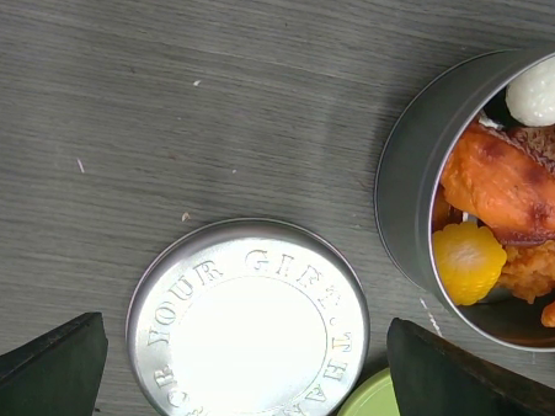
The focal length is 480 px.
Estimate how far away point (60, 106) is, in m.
0.23
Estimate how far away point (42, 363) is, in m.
0.10
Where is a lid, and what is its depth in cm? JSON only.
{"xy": [247, 329], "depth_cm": 25.6}
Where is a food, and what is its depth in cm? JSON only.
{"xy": [549, 90], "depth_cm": 19.5}
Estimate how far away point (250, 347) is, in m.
0.26
